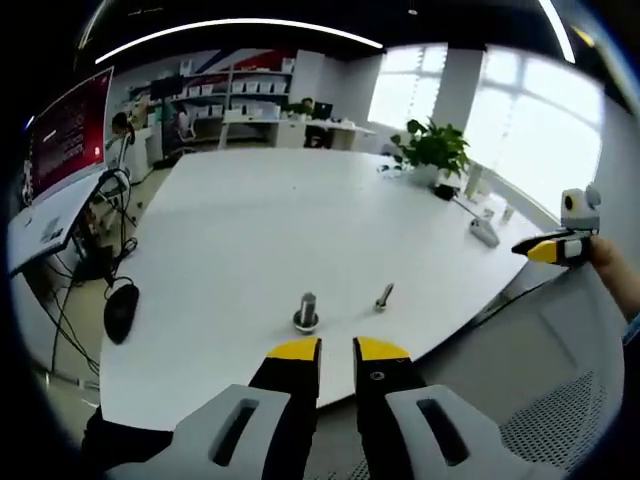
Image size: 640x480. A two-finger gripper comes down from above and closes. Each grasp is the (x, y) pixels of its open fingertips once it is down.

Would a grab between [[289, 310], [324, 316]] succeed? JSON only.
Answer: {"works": true}

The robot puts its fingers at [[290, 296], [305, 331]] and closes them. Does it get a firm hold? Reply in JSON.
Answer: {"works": true}

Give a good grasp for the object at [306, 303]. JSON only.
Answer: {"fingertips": [[289, 303], [325, 320]]}

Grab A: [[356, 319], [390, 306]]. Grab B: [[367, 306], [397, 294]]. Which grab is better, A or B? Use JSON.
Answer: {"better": "B", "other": "slips"}

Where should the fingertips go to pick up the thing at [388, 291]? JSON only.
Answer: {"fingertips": [[371, 299], [392, 302]]}

